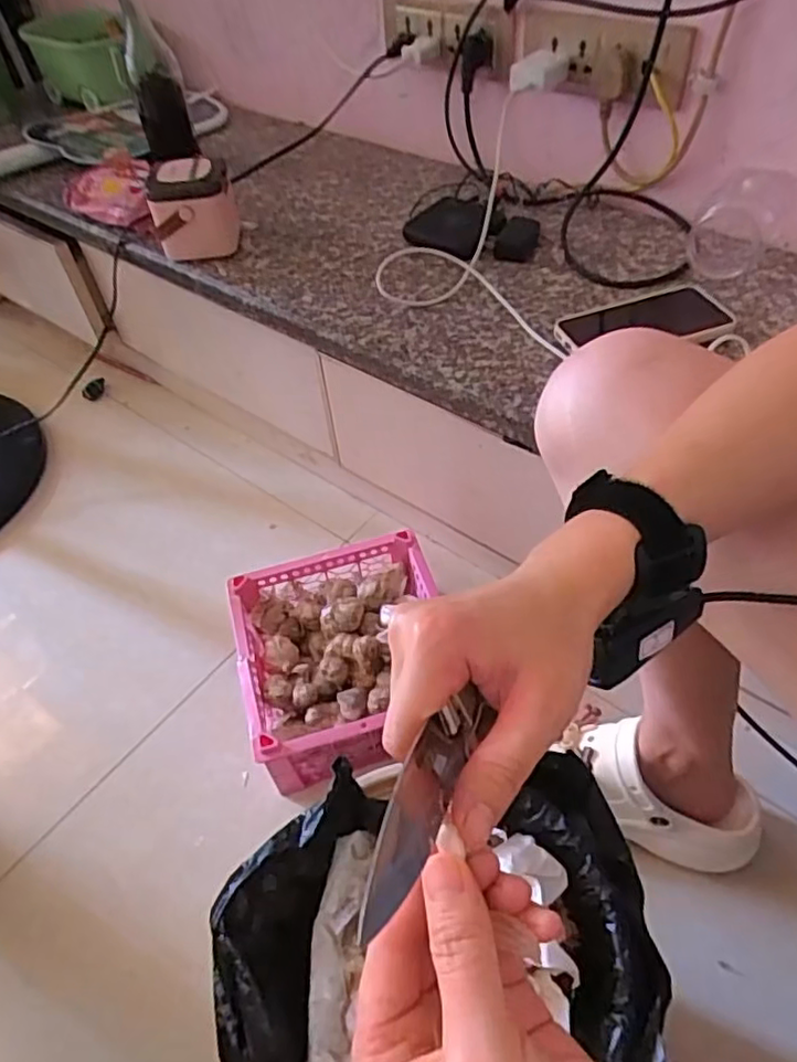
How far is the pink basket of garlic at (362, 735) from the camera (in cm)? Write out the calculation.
Endpoints: (313, 555), (372, 771)
Real size: about 24.7 cm
Size in pixels = sqrt((372 - 313)^2 + (771 - 555)^2) = 224 px
Focal length: about 670 px
Distance = focal length * real size / size in pixels = 670 * 24.7 / 224 = 73.9 cm
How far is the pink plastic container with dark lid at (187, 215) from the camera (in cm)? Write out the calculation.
Endpoints: (200, 155), (199, 261)
Real size: about 12.6 cm
Size in pixels = sqrt((200 - 199)^2 + (261 - 155)^2) = 106 px
Distance = focal length * real size / size in pixels = 670 * 12.6 / 106 = 79.6 cm
